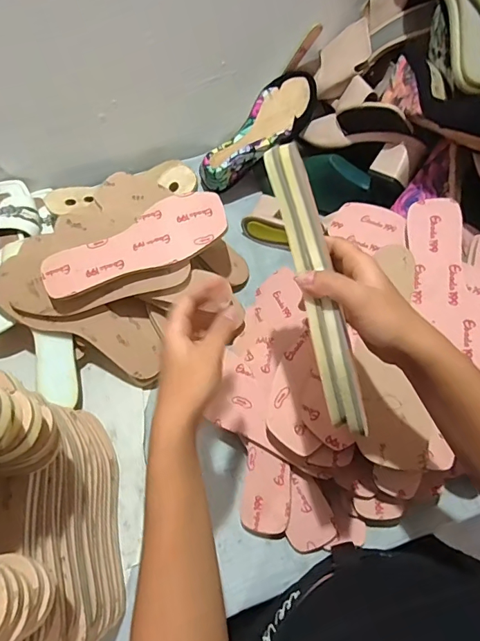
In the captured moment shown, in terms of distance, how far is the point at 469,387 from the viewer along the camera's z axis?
0.32m

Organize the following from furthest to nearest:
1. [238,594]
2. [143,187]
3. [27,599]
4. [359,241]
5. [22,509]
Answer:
[143,187] → [359,241] → [238,594] → [22,509] → [27,599]

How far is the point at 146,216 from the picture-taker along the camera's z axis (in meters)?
0.57

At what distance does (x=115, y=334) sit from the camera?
0.58m

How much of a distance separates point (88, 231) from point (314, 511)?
44.2 centimetres

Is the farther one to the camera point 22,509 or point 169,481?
point 22,509

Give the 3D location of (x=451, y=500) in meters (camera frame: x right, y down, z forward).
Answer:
(0.251, 0.213, 0.519)

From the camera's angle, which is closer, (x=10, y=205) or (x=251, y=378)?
(x=251, y=378)

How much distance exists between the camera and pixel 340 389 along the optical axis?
1.078 ft

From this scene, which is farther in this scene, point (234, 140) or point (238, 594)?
point (234, 140)

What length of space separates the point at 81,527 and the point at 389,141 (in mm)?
604

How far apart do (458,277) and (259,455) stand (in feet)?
1.00

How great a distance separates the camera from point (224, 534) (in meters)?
0.52

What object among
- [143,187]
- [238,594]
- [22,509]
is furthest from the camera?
[143,187]

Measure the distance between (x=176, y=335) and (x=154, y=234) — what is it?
0.24 meters

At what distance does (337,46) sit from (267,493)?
0.65 metres

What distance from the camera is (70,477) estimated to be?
1.422 feet

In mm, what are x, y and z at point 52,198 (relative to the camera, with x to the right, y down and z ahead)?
(-289, -188, 674)

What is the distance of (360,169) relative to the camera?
0.64 m

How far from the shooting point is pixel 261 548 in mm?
516

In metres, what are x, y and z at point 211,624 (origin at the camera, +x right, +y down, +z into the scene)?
(-0.020, 0.216, 0.312)

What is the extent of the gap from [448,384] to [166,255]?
1.199 ft

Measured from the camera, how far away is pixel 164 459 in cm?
33.0
